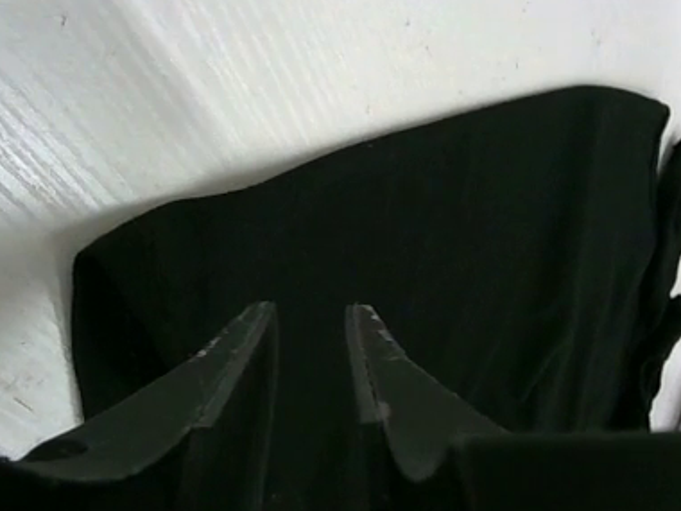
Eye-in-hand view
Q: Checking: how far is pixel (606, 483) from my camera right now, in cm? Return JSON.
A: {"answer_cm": 3.2}
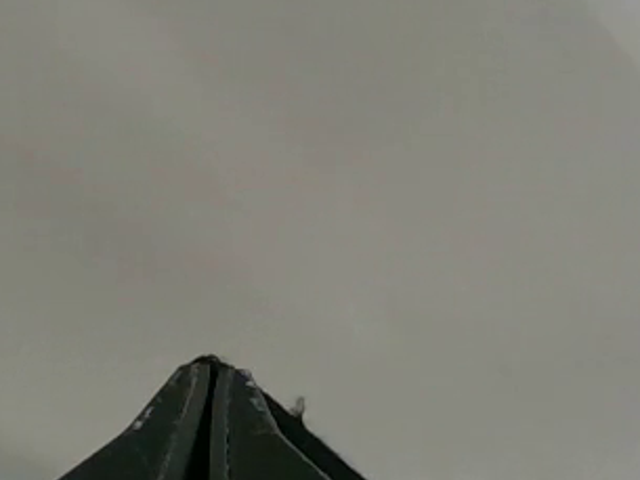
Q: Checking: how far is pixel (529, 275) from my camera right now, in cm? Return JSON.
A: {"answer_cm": 53.0}
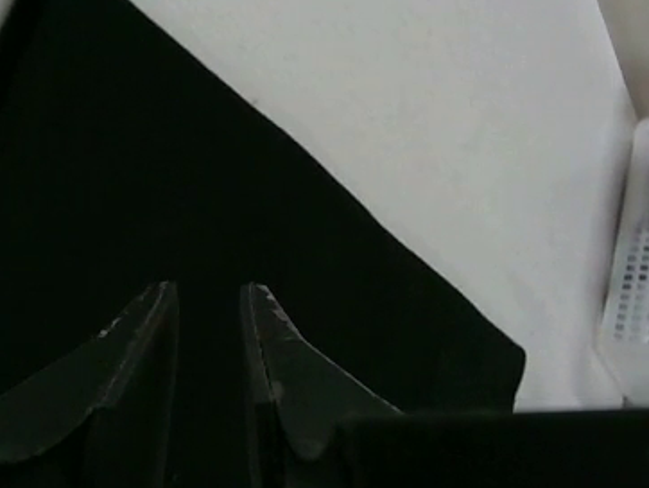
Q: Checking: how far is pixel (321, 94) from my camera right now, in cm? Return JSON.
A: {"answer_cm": 32.3}
